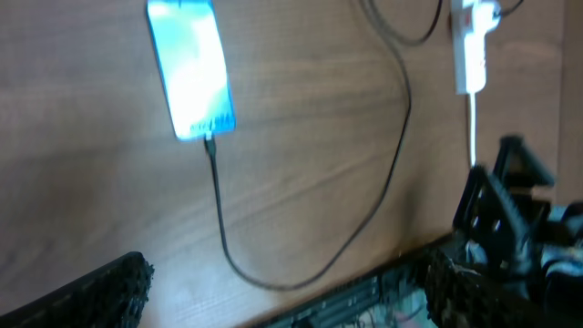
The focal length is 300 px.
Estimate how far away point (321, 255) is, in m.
0.486
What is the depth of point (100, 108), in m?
0.325
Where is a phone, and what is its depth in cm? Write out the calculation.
Location: (183, 23)
Edges: (160, 72), (223, 58)
Span in pixels = √((223 - 160)² + (72 - 58)²) = 65 px
Actual span ≈ 7.7 cm
Distance = focal length × actual span / span in pixels = 300 × 7.7 / 65 = 35.5 cm
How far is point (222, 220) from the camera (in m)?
0.404
